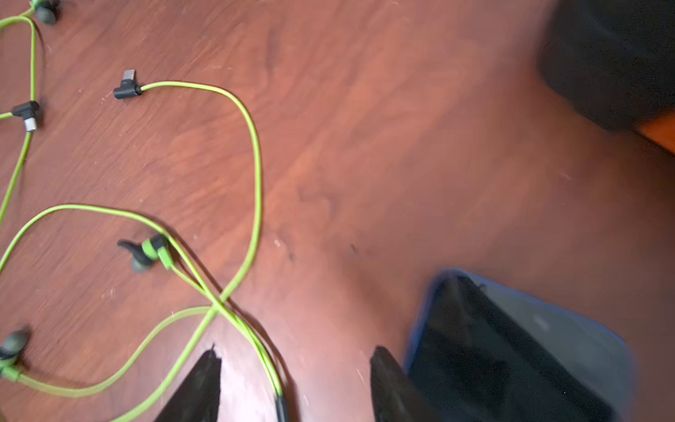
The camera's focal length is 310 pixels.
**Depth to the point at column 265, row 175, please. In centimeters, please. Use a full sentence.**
Looking through the camera, the point at column 265, row 175 is about 16.8 centimeters away.

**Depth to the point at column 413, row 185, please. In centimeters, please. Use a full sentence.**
Looking through the camera, the point at column 413, row 185 is about 15.9 centimeters away.

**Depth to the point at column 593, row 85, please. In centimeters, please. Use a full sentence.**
Looking through the camera, the point at column 593, row 85 is about 12.5 centimeters away.

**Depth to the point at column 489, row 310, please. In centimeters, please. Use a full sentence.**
Looking through the camera, the point at column 489, row 310 is about 14.0 centimeters away.

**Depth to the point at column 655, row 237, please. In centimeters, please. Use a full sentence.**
Looking through the camera, the point at column 655, row 237 is about 14.6 centimeters away.

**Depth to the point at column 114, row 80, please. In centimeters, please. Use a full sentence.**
Looking through the camera, the point at column 114, row 80 is about 18.9 centimeters away.

